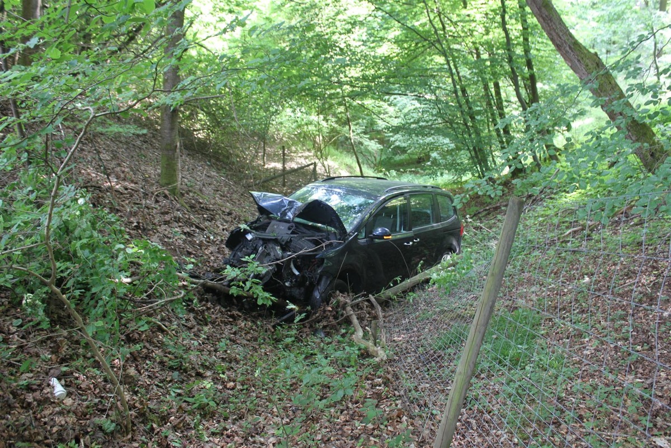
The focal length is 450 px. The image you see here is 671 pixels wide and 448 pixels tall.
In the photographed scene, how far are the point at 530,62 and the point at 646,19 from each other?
839 centimetres

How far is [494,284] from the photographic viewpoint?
2672mm

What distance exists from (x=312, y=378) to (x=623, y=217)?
2641 mm

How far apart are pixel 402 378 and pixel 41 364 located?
308 centimetres

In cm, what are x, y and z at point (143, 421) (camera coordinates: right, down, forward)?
(-148, 153, 347)

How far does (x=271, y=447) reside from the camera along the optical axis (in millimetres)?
3559

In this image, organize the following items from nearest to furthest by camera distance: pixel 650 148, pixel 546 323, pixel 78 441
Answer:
pixel 78 441 < pixel 546 323 < pixel 650 148

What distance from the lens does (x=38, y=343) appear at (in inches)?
147

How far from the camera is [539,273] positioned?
4.42 meters

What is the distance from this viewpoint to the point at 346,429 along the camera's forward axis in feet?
12.4

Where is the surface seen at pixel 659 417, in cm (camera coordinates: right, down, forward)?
(251, 150, 348)

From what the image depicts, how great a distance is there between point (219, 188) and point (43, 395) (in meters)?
8.62

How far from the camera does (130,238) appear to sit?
5.48 metres

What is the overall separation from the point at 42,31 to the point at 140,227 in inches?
159

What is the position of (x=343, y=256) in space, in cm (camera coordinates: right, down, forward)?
(11, 43, 585)

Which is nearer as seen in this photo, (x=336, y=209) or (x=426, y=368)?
(x=426, y=368)

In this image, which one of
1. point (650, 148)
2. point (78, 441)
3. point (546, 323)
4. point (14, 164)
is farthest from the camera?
point (650, 148)

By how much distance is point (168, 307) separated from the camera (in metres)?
5.13

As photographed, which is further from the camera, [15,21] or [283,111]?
[283,111]

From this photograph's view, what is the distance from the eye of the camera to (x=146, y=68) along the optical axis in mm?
3373

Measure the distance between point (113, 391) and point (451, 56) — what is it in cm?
1160

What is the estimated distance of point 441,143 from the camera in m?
13.8

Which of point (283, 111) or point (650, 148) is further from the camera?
point (283, 111)
